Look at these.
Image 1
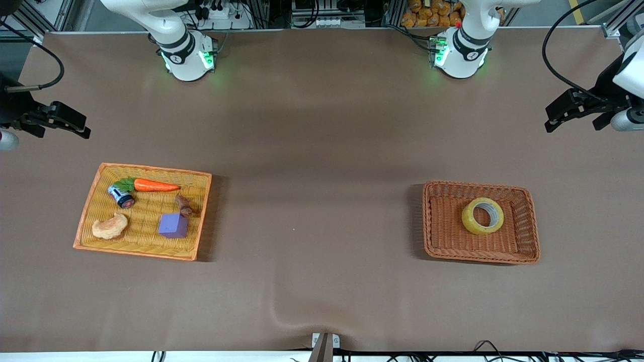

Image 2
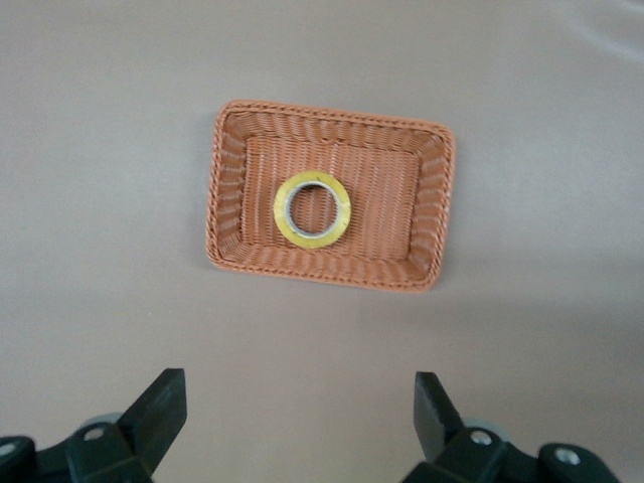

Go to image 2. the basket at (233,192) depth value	601 mm
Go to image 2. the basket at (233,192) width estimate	245 mm
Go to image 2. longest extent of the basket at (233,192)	344 mm
